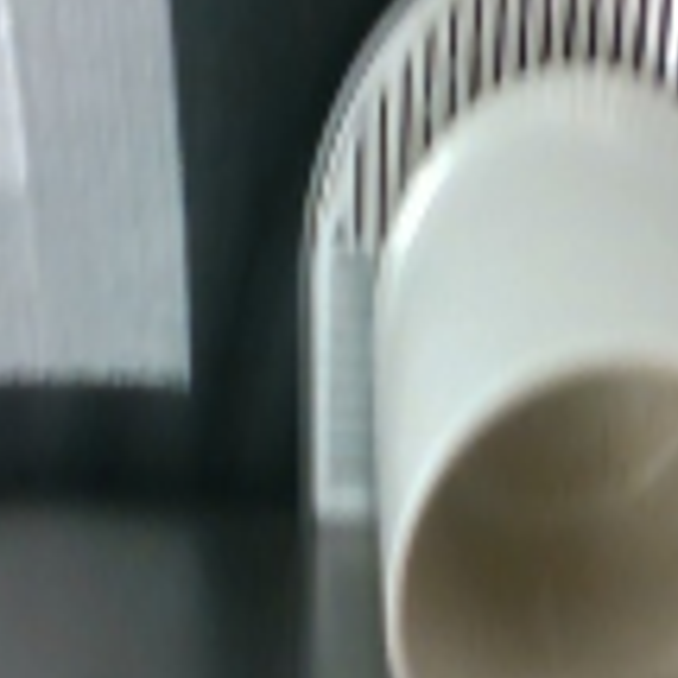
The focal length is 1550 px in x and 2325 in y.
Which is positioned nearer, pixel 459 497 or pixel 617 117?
pixel 617 117

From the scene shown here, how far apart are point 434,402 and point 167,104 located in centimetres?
11.8

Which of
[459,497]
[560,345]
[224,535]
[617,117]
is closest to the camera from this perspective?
[560,345]

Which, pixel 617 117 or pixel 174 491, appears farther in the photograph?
pixel 174 491

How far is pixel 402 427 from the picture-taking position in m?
0.34

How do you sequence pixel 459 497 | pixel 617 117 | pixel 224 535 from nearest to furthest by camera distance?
pixel 617 117
pixel 459 497
pixel 224 535

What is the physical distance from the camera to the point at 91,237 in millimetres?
431

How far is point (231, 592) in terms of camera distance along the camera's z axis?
42.2cm

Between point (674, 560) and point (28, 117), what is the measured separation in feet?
0.61

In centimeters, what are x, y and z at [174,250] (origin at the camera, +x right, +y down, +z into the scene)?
(-4.5, -1.6, 43.1)

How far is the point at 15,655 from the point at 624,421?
16.5 cm

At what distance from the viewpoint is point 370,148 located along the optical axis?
0.39 m

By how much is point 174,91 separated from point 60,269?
1.98 inches

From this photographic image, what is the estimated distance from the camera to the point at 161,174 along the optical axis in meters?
0.42

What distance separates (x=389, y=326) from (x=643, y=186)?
0.07m

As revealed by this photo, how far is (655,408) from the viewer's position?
41.0 centimetres

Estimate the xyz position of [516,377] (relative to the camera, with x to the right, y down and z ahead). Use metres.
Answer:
(0.036, 0.005, 0.312)

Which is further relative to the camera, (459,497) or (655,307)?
(459,497)

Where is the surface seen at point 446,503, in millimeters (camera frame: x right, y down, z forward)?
(28, 29, 401)

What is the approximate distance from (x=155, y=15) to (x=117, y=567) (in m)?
0.10

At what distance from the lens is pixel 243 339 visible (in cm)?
43.9

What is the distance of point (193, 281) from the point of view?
0.43 metres

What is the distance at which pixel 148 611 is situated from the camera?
1.368ft
